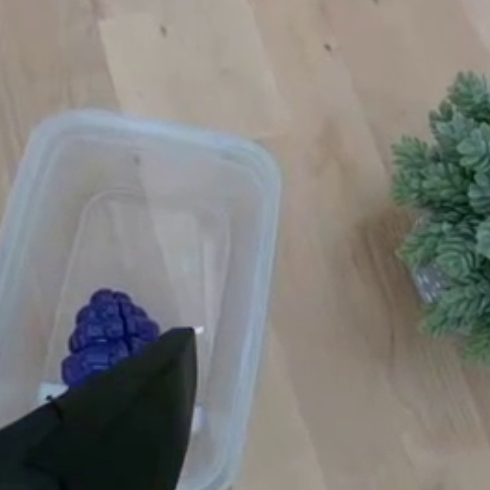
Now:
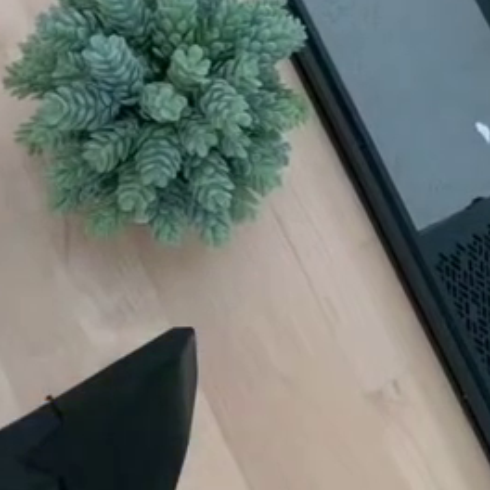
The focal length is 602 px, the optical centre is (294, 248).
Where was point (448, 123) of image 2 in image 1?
out of view
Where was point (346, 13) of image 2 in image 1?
out of view
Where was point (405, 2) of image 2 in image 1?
out of view
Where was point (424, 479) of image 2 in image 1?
out of view
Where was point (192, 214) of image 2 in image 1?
out of view
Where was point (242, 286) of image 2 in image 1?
out of view
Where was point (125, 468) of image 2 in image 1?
on the gripper
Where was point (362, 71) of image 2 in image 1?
out of view
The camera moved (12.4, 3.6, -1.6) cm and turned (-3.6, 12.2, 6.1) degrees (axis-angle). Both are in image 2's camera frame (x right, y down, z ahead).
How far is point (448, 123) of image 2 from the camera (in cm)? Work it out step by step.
Same point in image 1: out of view, so can't triangulate
Depth: about 155.0 cm
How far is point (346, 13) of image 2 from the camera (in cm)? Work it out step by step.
Same point in image 1: out of view, so can't triangulate
Depth: about 151.4 cm
